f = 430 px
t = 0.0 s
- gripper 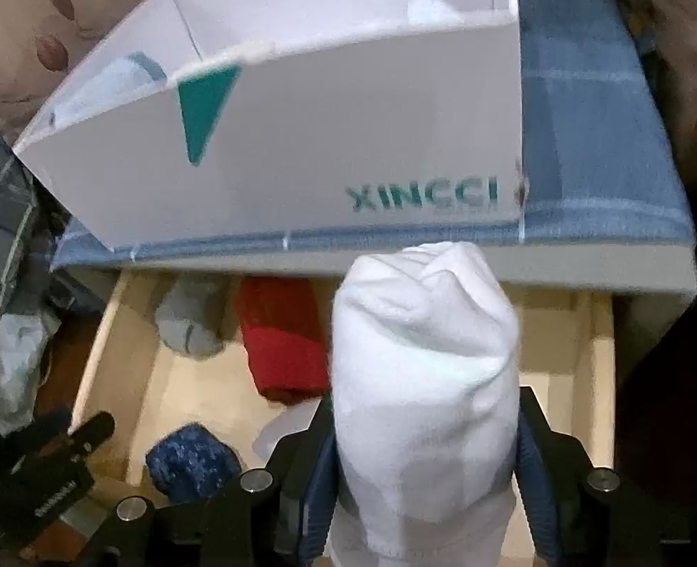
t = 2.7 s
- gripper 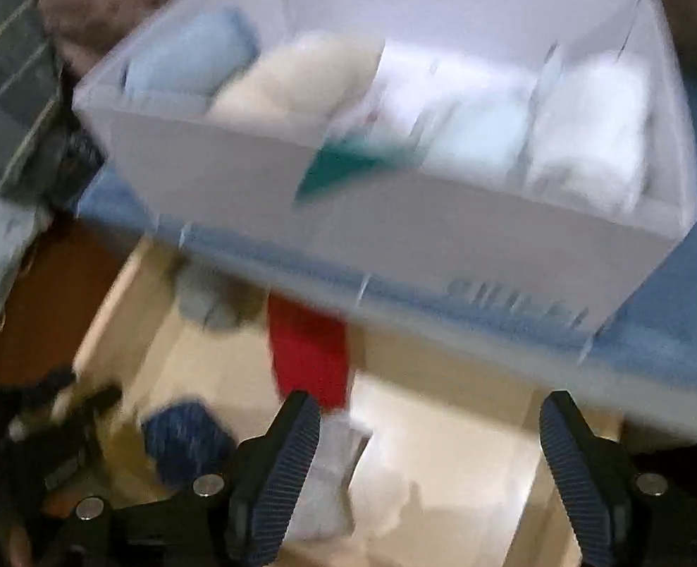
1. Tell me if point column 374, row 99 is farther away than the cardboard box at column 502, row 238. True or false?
True
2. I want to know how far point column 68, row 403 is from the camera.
11.8 inches
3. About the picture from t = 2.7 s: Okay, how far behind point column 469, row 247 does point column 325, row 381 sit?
6.3 inches
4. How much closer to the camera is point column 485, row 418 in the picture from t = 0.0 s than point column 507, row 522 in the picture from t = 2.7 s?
7.8 inches
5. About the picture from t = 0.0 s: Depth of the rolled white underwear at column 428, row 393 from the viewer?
3.2 inches
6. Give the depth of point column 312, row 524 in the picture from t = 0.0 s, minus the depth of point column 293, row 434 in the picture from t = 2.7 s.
-0.9 inches
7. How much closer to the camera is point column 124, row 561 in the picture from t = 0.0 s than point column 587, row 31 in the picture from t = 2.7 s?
7.2 inches
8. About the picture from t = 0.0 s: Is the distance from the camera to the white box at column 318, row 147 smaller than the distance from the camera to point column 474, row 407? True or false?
False
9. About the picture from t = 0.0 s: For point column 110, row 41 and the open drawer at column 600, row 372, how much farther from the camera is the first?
2.0 inches
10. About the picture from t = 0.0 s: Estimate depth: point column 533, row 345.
11.9 inches
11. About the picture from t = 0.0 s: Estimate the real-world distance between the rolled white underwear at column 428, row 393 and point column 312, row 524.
1.4 inches
